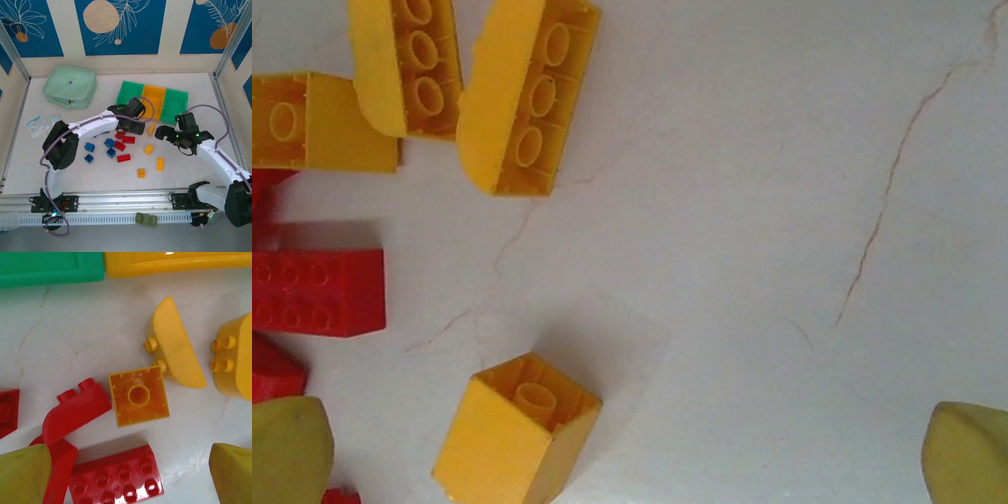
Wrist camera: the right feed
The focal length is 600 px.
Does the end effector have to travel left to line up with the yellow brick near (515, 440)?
Yes.
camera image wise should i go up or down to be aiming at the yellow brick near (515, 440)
down
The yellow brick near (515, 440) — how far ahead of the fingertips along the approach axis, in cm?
5.5
